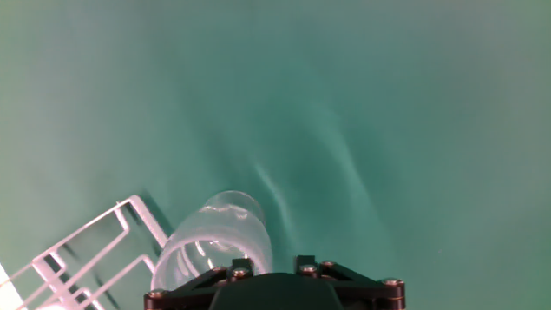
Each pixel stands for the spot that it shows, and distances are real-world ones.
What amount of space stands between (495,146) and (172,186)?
0.31 meters

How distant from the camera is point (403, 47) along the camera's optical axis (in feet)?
1.16

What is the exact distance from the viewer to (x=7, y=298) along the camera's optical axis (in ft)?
1.40

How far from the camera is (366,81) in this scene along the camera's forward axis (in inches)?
14.23

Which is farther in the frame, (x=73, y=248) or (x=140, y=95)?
(x=73, y=248)

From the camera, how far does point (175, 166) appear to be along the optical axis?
0.39m

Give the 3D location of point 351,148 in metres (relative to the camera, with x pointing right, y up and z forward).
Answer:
(0.073, 0.006, 0.375)

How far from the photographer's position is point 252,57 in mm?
364

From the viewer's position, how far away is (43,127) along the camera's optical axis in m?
0.39

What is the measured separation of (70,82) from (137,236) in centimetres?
16.5

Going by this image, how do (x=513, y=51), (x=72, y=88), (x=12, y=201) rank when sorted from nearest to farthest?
(x=513, y=51) → (x=72, y=88) → (x=12, y=201)

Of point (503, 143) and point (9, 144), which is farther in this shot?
point (9, 144)

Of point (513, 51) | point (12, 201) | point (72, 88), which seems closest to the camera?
point (513, 51)

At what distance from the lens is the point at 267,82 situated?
0.37 metres

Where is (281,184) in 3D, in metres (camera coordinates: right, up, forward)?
(0.006, -0.029, 0.387)

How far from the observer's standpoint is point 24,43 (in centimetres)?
37.5

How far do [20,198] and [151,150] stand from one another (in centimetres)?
15.0

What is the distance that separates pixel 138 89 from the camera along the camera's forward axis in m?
0.38

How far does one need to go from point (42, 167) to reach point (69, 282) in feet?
0.41

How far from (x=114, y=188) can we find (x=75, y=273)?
106 mm

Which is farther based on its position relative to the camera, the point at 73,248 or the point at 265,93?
the point at 73,248

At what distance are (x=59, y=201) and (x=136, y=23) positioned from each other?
198 mm

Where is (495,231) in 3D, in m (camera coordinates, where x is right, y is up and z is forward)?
(0.215, -0.074, 0.381)
